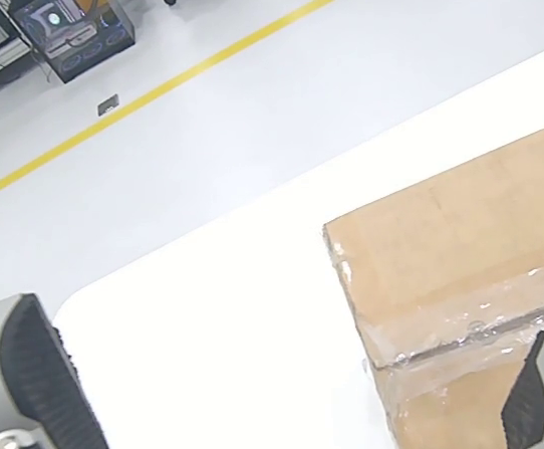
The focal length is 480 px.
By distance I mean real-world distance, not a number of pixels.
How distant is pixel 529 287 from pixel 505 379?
0.171 ft

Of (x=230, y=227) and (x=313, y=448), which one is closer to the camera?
(x=313, y=448)

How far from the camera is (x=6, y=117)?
2818 millimetres

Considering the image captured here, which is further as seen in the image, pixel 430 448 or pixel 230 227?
pixel 230 227

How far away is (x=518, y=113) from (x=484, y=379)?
0.421 m

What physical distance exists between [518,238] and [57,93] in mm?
2861

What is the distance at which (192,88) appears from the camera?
220.4cm

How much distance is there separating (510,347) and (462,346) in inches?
0.92

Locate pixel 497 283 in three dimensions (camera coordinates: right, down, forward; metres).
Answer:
(0.119, 0.030, 0.247)

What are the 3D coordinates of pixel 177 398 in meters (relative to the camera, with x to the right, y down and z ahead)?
(-0.098, 0.177, 0.476)

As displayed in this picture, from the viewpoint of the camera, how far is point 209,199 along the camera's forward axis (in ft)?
5.521

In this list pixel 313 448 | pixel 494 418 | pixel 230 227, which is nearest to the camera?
pixel 494 418

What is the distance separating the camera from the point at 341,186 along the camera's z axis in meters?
0.583

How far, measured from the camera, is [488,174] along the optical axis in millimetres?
298

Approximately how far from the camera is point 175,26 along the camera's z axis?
2677mm

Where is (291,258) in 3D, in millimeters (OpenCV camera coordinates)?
(22, 38, 540)

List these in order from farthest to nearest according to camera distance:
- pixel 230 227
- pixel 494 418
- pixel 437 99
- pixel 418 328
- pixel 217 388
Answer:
1. pixel 437 99
2. pixel 230 227
3. pixel 217 388
4. pixel 418 328
5. pixel 494 418

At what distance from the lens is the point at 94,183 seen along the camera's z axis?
203.1 cm

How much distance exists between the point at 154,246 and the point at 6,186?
3.665 feet

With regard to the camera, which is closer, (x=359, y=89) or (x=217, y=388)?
(x=217, y=388)

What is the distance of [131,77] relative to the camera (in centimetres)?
250.2

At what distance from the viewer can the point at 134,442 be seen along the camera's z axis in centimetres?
46.1

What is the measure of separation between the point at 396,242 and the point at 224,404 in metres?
0.259
